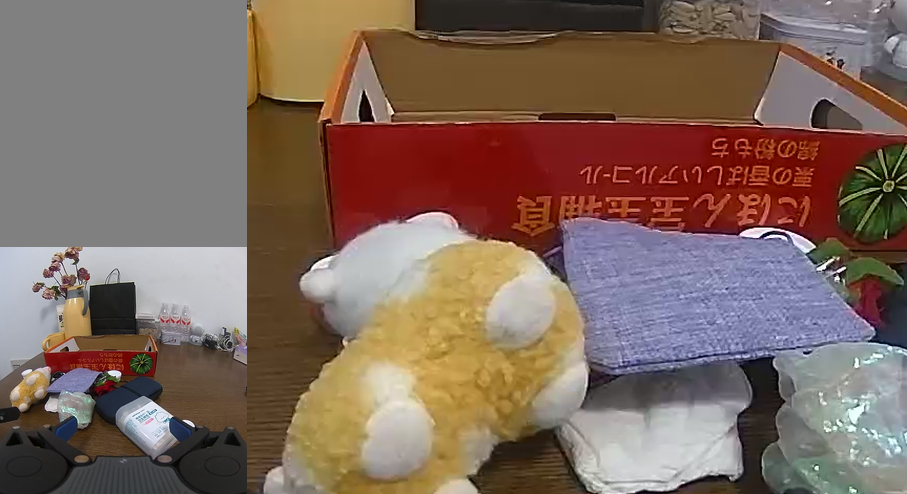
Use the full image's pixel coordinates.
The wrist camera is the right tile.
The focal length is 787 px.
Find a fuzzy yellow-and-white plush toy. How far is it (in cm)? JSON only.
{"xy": [432, 390], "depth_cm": 21.0}
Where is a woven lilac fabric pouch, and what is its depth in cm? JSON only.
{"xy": [694, 299], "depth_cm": 26.8}
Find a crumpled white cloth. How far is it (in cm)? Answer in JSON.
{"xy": [657, 436], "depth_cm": 25.6}
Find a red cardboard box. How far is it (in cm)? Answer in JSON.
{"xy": [631, 175], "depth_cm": 36.0}
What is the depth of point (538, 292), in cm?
21.9
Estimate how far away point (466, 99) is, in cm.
55.6
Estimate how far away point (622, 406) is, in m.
0.264
